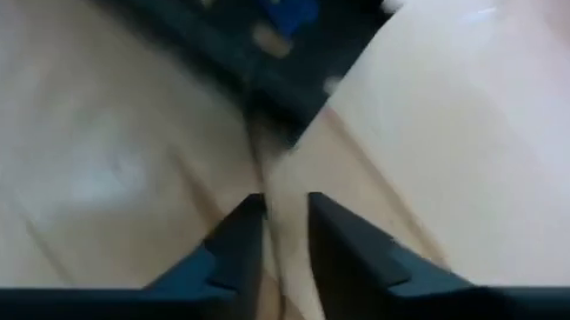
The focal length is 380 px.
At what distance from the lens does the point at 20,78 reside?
0.113 metres

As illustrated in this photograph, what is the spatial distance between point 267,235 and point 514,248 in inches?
3.30

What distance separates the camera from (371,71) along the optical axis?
0.429 feet

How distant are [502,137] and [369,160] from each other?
0.159 ft

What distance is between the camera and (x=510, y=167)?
136 millimetres

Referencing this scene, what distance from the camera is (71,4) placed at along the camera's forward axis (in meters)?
0.117

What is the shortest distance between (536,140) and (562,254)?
4.0 cm

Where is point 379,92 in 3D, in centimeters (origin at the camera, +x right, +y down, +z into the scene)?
(3.2, -2.3, 13.1)

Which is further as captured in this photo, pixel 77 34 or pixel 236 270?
pixel 77 34

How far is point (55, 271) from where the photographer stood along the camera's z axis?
112 mm

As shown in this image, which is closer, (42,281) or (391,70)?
(42,281)

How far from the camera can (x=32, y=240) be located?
112 mm

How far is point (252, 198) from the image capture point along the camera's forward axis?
0.331ft

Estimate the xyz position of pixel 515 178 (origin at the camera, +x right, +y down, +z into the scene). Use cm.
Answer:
(7.9, 0.6, 13.6)

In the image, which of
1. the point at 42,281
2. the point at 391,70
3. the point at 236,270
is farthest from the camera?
the point at 391,70

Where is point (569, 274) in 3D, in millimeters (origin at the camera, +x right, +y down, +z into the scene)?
(97, 39, 137)

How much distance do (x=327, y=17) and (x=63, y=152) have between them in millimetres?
91

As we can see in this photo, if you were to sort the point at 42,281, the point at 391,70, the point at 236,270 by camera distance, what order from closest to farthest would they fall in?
the point at 236,270, the point at 42,281, the point at 391,70

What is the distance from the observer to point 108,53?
0.387ft

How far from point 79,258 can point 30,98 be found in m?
0.052

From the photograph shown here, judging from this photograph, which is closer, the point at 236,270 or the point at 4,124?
the point at 236,270

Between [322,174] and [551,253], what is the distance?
3.31 inches

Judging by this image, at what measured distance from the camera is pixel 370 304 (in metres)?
0.066
